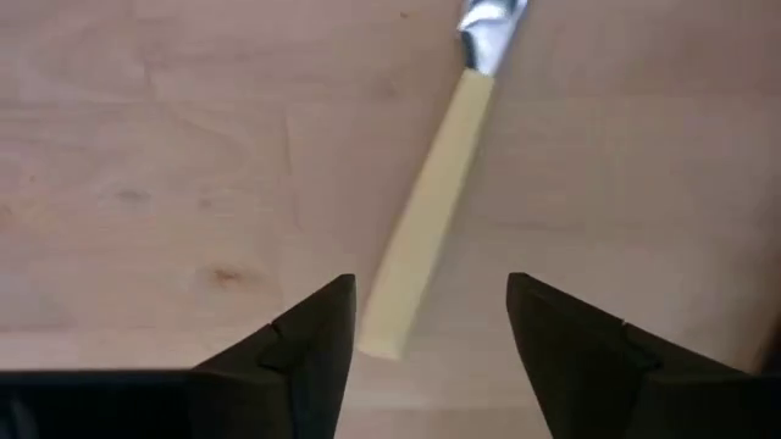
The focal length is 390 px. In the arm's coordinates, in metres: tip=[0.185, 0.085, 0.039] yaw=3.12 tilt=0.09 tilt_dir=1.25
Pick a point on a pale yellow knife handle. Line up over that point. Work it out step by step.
Pale yellow knife handle: at (408, 264)
Where the gripper would land: (423, 222)
Error right in the image ~ -0.006 m
Error up in the image ~ -0.018 m
Image right, in the arm's axes = (cos(yaw), sin(yaw)) = (cos(3.12), sin(3.12)) = (-1.000, 0.022)
Image up, in the arm's axes = (-sin(yaw), cos(yaw)) = (-0.022, -1.000)
Move = error right * image right + error up * image up = -0.006 * (-1.000, 0.022) + (-0.018) * (-0.022, -1.000) = (0.006, 0.018) m
Goal = tip + move = (0.185, 0.085) + (0.006, 0.018) = (0.191, 0.103) m
Distance to move = sqrt(0.006**2 + 0.018**2) = 0.019 m
Lined up before the move (within 0.02 m)? 0.019 < 0.02, so yes
